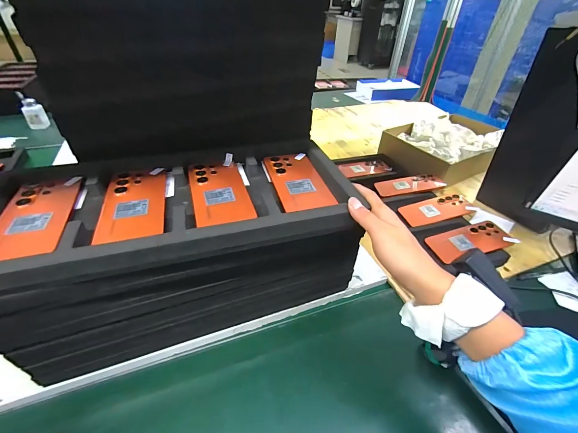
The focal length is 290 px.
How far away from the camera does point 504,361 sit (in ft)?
0.90

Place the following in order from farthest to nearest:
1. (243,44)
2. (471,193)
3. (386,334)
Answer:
1. (471,193)
2. (243,44)
3. (386,334)

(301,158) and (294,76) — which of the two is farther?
(294,76)

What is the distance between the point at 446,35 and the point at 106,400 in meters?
1.68

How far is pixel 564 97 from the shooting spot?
0.58 metres

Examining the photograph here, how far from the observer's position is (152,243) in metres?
0.32

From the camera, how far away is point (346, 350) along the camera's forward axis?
0.48 m

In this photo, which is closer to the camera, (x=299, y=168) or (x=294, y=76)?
(x=299, y=168)

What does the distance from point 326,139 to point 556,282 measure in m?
0.79

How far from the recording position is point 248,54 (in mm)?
585

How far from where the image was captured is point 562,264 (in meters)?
0.62

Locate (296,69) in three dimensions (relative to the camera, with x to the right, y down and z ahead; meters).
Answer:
(0.015, -0.318, 0.620)

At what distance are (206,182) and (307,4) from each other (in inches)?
16.35

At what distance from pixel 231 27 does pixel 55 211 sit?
442mm

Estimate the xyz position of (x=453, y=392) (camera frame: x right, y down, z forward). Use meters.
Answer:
(0.247, 0.266, 0.433)

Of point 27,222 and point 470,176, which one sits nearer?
point 27,222

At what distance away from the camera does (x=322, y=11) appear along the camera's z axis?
1.845 ft

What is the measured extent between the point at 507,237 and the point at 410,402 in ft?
1.35

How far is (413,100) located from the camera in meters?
1.44

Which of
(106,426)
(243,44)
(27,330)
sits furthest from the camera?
(243,44)

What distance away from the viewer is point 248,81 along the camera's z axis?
1.994 feet

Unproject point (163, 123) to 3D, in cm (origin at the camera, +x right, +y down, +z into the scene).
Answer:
(-23.9, -17.7, 54.6)

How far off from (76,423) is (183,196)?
342 millimetres
